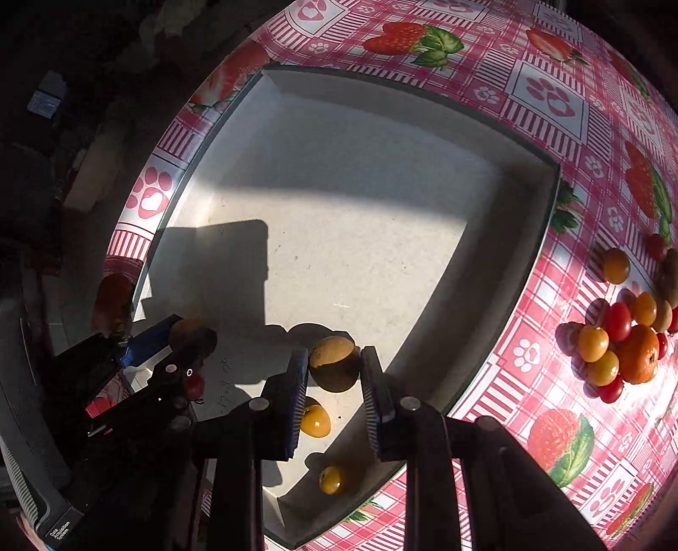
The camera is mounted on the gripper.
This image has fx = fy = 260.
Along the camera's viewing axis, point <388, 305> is 14.1 centimetres out.
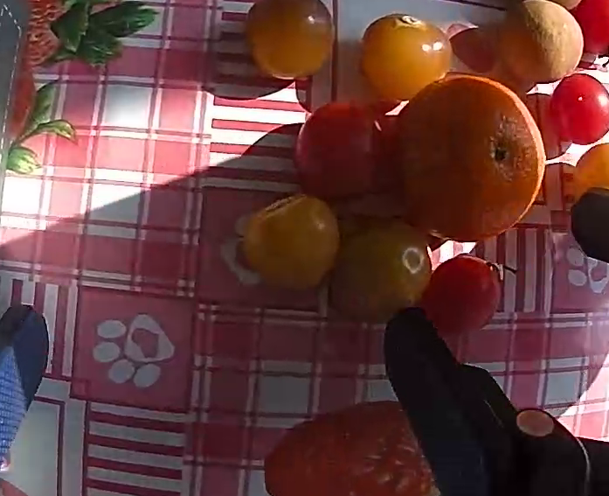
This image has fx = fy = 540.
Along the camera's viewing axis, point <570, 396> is 14.6 centimetres out.
